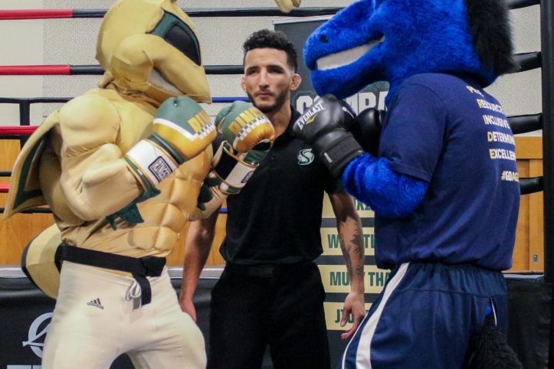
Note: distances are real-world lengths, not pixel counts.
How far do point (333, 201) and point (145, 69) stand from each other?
3.11ft

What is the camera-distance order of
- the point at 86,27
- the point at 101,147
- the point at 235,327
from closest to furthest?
the point at 101,147 → the point at 235,327 → the point at 86,27

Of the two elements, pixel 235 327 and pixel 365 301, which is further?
pixel 365 301

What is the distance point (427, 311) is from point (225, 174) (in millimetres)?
738

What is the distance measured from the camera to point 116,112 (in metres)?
2.26

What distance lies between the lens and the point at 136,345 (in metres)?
2.24

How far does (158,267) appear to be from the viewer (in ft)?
7.58

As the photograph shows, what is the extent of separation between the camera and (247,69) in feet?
9.34

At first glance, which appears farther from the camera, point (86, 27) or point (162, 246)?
point (86, 27)

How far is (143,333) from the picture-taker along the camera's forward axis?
2.24 meters

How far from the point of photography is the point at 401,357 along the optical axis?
2055 millimetres

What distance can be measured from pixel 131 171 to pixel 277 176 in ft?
2.68

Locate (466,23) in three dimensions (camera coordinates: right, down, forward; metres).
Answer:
(0.50, -0.43, 2.27)

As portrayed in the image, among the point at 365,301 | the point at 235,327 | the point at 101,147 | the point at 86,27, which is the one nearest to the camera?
the point at 101,147

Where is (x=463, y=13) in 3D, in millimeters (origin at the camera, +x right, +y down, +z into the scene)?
(494, -454, 2270)

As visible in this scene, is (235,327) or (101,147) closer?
(101,147)

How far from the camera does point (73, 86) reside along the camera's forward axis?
8.54 metres

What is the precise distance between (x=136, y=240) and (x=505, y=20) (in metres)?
1.16

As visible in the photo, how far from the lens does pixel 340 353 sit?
3.53 metres

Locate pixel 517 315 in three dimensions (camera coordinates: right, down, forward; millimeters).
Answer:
(1023, 555, 3606)

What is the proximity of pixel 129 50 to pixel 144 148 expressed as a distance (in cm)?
31

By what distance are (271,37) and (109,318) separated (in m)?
1.15

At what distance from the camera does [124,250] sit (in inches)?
88.9
